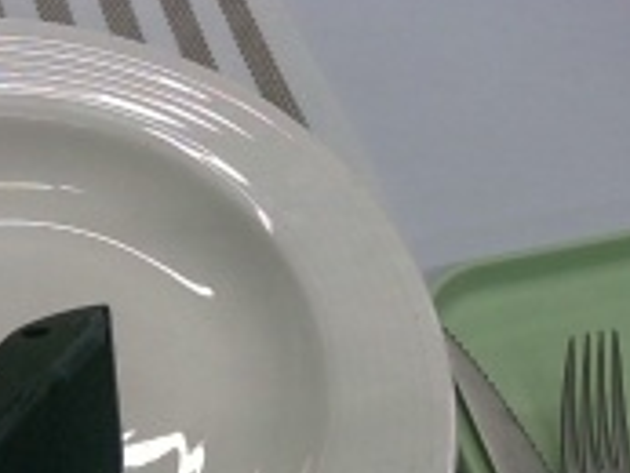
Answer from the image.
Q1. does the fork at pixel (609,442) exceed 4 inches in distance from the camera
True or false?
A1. True.

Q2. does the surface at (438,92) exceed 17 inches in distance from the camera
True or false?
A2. False.

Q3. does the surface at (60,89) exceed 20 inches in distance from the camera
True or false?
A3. False.

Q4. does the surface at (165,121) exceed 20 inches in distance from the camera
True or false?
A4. False.

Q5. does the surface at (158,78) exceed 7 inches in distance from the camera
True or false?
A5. True.

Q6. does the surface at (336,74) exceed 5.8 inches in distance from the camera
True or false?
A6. True.

